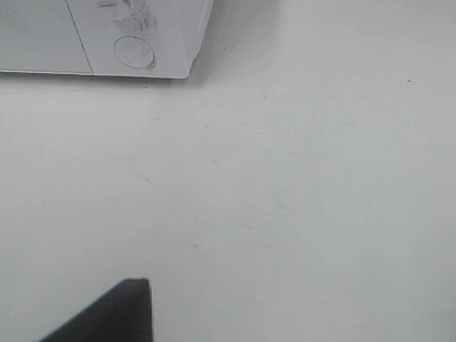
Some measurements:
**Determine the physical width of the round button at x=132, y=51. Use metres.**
0.036

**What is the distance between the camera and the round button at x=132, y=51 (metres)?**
0.497

